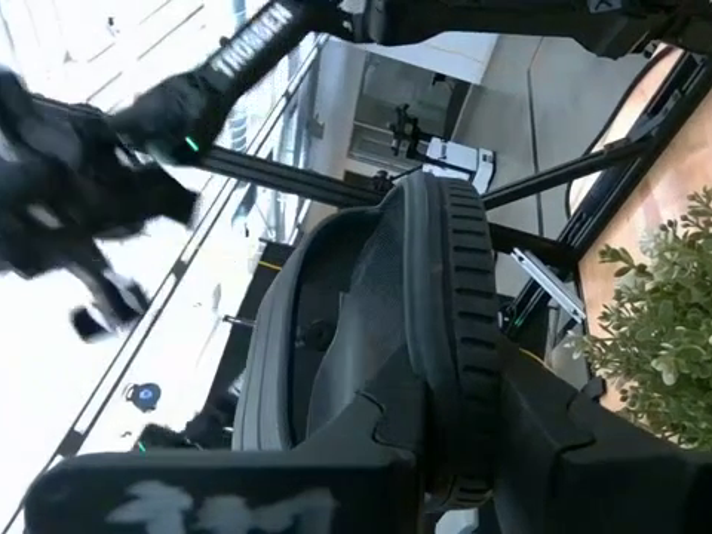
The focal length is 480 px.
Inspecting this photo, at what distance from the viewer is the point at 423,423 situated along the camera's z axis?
0.214 feet

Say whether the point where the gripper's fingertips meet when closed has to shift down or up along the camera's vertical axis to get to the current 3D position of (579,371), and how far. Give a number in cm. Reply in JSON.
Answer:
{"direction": "down", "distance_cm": 13.0}

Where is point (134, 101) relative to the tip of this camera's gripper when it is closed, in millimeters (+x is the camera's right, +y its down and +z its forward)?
(-213, -163, 330)

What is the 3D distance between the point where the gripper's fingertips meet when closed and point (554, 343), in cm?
71.9

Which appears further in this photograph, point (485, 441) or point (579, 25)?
point (579, 25)

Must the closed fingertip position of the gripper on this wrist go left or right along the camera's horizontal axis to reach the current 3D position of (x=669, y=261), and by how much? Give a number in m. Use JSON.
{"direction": "right", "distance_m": 0.050}

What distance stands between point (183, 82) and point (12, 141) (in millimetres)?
159

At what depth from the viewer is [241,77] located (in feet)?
1.54

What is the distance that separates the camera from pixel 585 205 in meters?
0.71

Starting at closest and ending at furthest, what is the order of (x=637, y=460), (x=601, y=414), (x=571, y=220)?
(x=637, y=460), (x=601, y=414), (x=571, y=220)

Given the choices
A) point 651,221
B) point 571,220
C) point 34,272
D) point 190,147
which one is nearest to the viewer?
point 34,272

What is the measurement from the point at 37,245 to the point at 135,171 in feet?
0.37

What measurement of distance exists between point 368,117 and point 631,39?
370.5cm

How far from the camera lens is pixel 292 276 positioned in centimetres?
14.9

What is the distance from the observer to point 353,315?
0.476ft

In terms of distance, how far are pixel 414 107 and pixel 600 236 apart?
3.62m

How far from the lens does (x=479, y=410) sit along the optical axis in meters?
0.08

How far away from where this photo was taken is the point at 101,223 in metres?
0.35

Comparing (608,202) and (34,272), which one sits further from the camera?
(608,202)

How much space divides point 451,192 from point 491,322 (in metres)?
0.04

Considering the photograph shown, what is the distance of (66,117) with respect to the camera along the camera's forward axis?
1.165 ft

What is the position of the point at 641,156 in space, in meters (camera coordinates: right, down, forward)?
(0.379, -0.147, 0.603)

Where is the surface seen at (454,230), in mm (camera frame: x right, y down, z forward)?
(21, -8, 99)

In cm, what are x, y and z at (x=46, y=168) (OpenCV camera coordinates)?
(-20.1, -6.4, 33.3)

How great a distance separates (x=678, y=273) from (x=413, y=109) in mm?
4215

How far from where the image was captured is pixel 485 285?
0.09 metres

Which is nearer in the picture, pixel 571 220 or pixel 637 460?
pixel 637 460
